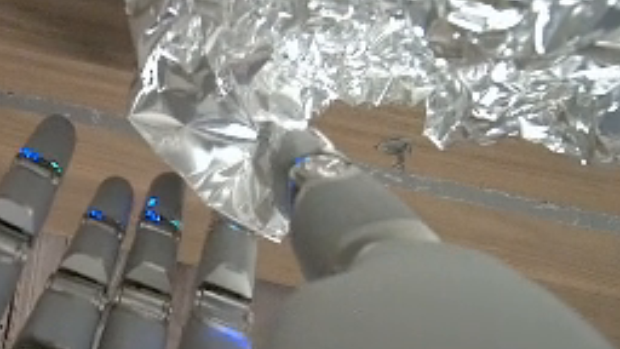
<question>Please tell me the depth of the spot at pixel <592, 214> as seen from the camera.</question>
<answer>12 inches</answer>
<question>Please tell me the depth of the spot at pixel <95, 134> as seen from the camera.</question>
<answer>11 inches</answer>
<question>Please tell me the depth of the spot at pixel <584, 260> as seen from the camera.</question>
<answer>15 inches</answer>
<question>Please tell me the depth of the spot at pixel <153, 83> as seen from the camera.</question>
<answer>6 inches</answer>
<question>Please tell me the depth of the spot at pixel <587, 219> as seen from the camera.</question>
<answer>13 inches</answer>
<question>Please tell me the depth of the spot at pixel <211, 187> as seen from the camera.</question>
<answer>6 inches</answer>
